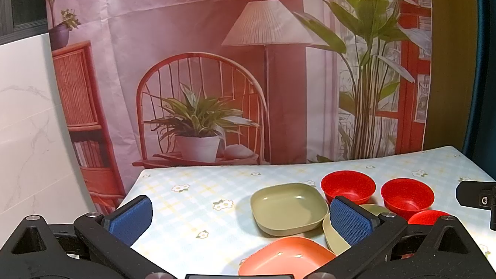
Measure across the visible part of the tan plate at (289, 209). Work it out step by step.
Actual span ≈ 14.3 cm
Edge pixels: (253, 216), (325, 201)
Apparent span = √((325 − 253)² + (216 − 201)²) = 74 px
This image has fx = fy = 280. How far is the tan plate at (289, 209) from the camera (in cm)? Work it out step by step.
Depth = focal length × actual span ÷ apparent span = 280 × 14.3 ÷ 74 = 54.1 cm
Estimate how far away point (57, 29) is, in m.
0.677
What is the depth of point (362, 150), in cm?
73.9
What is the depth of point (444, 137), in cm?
70.4
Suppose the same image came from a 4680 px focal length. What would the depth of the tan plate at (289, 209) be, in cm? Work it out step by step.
Depth = focal length × actual span ÷ apparent span = 4680 × 14.3 ÷ 74 = 904.4 cm
